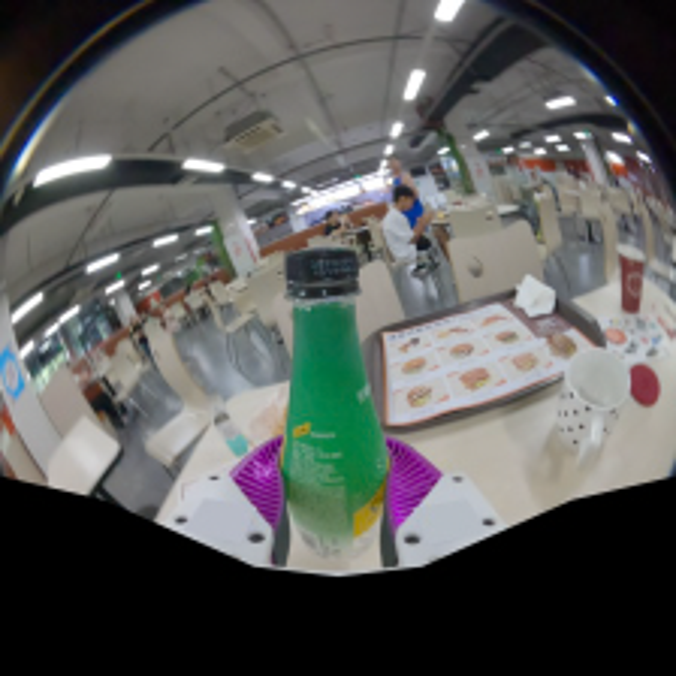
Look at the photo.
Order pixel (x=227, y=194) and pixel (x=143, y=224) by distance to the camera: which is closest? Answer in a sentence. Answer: Comparing how far pixel (x=227, y=194) and pixel (x=143, y=224) are from the camera, the nearer is pixel (x=143, y=224).
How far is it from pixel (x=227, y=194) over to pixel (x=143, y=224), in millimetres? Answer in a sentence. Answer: The Euclidean distance from pixel (x=227, y=194) to pixel (x=143, y=224) measures 2406 millimetres.
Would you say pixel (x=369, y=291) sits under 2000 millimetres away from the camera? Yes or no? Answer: Yes
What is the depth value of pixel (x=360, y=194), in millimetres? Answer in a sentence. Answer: The distance between the lens and pixel (x=360, y=194) is 6385 millimetres.
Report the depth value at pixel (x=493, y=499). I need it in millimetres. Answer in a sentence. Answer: In camera coordinates, pixel (x=493, y=499) has a depth of 183 millimetres.
